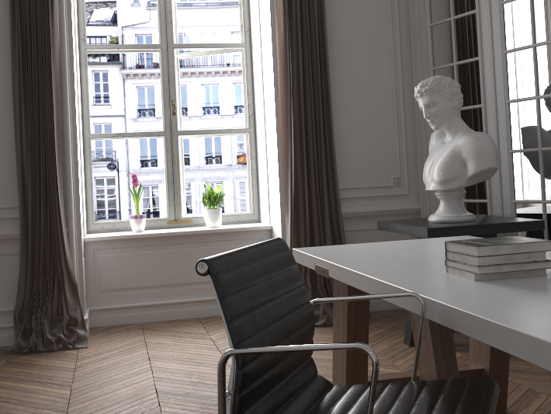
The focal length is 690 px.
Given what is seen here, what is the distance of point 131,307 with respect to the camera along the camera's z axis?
5.34 m

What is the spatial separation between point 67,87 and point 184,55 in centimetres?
157

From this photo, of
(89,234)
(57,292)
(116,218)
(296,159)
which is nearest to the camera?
(57,292)

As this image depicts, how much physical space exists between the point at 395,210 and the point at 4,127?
2.99m

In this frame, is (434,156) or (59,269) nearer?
(434,156)

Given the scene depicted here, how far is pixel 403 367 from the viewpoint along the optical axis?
3.90 metres

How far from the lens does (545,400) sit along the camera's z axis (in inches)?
129

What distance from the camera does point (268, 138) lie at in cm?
548

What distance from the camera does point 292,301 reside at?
1.82 metres

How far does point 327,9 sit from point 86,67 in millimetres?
2005

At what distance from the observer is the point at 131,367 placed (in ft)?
13.5

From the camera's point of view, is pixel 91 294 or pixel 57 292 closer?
pixel 57 292

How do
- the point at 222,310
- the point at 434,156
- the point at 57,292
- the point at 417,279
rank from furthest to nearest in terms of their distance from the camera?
the point at 57,292 > the point at 434,156 > the point at 417,279 > the point at 222,310

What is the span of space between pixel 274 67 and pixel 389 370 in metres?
2.46

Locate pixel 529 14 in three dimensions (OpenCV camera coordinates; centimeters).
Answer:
(164, -124, 440)

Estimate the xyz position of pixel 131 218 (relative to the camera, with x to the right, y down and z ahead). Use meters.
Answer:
(-1.15, 0.09, 5.45)

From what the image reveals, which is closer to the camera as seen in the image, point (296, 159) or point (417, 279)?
point (417, 279)

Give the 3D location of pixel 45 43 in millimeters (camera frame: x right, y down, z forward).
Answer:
(-1622, -1147, 4711)

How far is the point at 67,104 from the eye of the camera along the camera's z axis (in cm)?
480

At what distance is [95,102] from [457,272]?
6.83 meters

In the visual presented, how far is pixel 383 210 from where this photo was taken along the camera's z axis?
17.7 ft

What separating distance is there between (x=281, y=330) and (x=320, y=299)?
28cm

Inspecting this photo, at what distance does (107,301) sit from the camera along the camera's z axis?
5.31 metres
